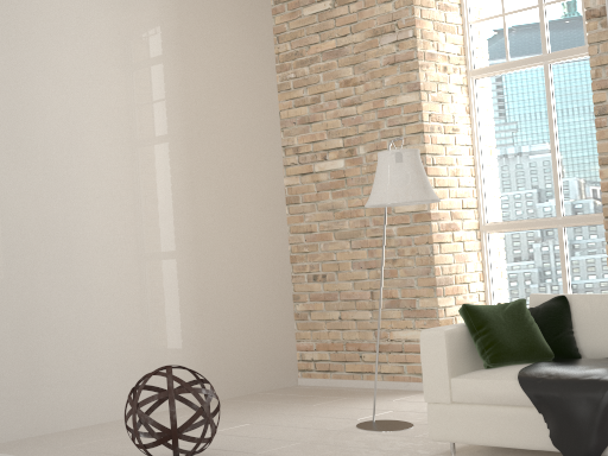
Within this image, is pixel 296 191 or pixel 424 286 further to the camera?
pixel 296 191

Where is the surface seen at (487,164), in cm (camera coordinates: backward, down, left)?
(-870, -52, -150)

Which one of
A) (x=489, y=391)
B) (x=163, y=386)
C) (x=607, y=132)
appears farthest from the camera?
(x=163, y=386)

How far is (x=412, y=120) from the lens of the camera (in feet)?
27.4

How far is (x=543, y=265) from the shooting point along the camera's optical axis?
8.38 metres

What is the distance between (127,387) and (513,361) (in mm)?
3388

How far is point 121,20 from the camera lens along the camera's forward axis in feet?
26.7

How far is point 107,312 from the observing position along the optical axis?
309 inches

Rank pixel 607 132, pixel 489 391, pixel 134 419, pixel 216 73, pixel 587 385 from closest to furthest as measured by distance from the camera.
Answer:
pixel 587 385, pixel 489 391, pixel 134 419, pixel 607 132, pixel 216 73

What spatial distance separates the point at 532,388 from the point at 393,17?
406cm

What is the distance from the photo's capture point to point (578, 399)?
506cm

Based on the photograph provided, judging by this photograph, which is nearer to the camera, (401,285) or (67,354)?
(67,354)

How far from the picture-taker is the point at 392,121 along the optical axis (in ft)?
27.8

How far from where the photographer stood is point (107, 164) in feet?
26.1

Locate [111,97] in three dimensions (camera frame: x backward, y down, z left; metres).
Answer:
(-8.02, -0.99, 1.47)

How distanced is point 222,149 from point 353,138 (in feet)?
3.58

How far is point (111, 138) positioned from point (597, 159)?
145 inches

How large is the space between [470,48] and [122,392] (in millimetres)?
3942

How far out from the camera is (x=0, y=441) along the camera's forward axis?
7.14m

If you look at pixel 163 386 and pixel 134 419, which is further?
pixel 163 386

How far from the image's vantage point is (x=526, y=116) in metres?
8.44

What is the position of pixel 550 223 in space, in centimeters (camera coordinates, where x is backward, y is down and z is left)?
(-827, -3, -191)

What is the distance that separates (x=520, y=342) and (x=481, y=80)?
3.56 m
